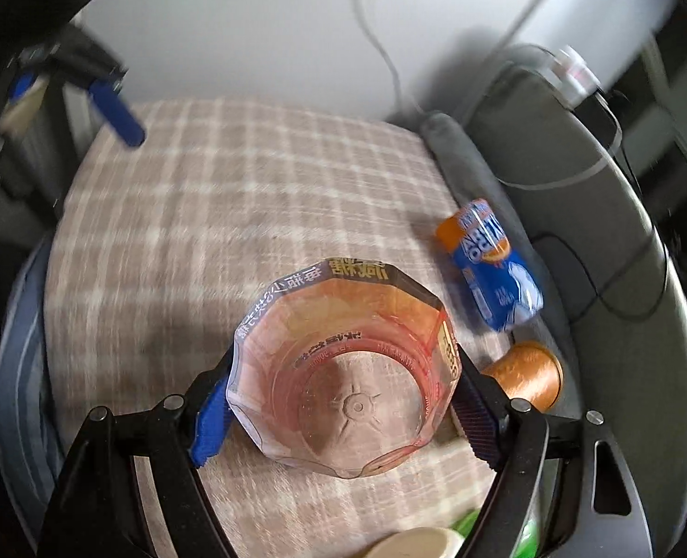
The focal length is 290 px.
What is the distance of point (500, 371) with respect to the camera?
190mm

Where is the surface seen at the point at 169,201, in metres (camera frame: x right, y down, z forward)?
(-0.139, -0.061, 0.193)

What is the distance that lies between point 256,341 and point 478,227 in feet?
0.720

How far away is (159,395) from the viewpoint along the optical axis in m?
0.137

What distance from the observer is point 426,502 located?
16.3 centimetres

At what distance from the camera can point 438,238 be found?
0.954 feet

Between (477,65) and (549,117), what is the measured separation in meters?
0.170

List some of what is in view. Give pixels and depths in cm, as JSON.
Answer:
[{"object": "plaid blanket", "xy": [231, 199], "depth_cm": 21.7}]

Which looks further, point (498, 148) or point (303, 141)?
point (498, 148)

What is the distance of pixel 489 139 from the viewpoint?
344mm

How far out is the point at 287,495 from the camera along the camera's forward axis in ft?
0.452

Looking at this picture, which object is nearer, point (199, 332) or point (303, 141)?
point (199, 332)

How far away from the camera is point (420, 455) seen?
0.594 ft

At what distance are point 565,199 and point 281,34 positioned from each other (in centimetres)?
40.4

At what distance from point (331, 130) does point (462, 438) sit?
0.351m

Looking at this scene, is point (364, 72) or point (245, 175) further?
point (364, 72)

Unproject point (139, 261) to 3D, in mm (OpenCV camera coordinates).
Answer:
(-144, -11, 165)

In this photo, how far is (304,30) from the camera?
0.869ft
